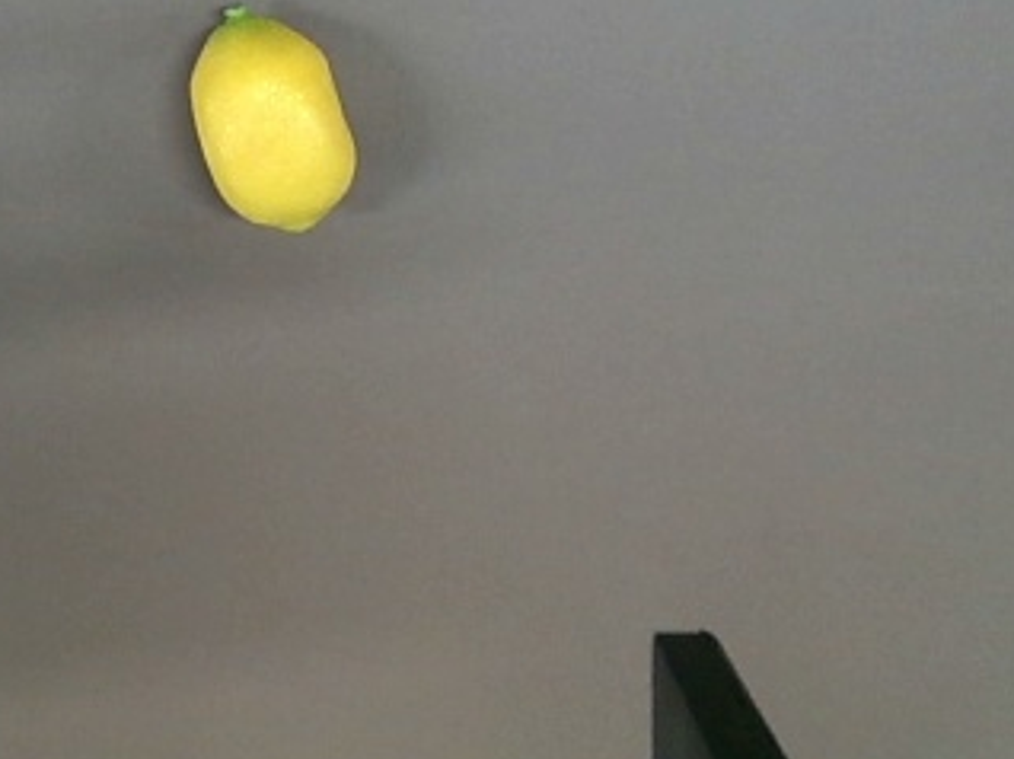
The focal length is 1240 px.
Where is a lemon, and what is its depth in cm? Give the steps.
Location: (263, 94)
Endpoints: (232, 7), (305, 228)
Apparent size = √((305 − 232)² + (228 − 7)²) = 233 px
Physical size ≈ 9.3 cm
Depth = focal length × physical size ÷ apparent size = 1240 × 9.3 ÷ 233 = 49.5 cm
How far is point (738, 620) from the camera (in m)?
0.600
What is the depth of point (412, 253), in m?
0.546
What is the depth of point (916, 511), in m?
0.583
